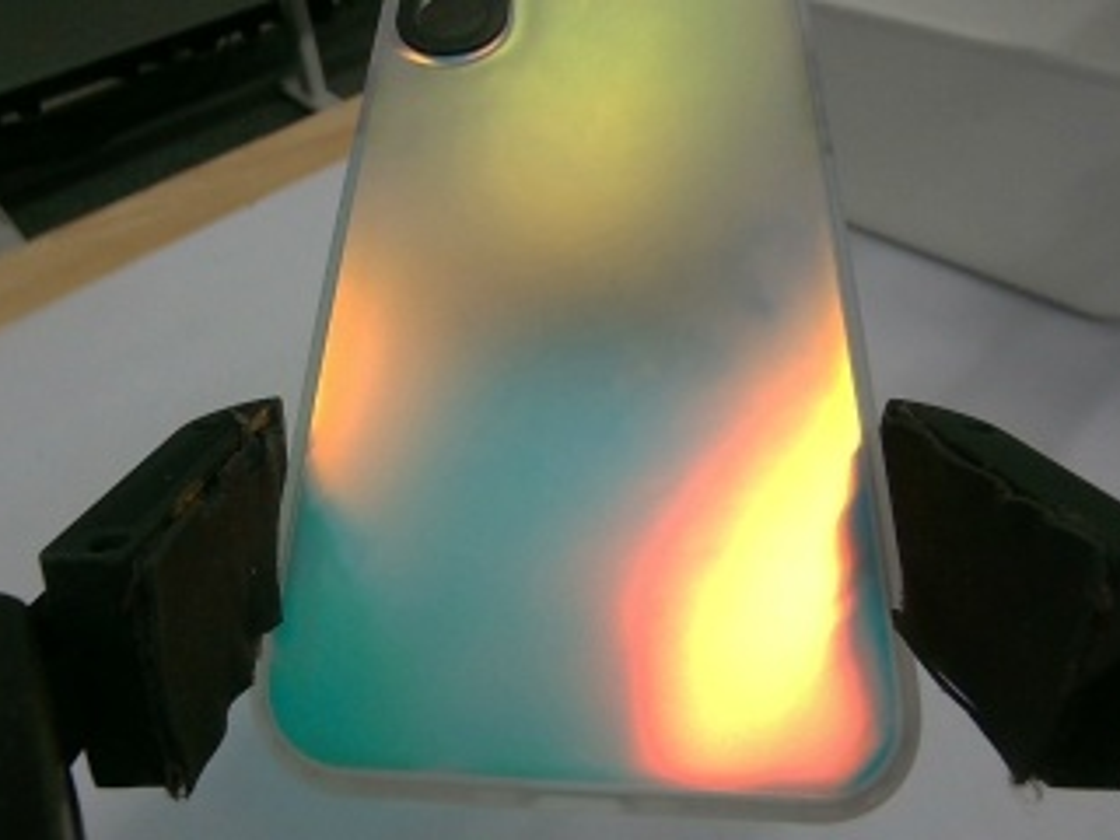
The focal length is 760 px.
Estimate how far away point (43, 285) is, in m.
0.39
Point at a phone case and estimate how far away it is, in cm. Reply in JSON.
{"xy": [586, 603], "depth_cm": 8.7}
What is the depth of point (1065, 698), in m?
0.06
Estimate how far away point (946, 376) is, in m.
0.29
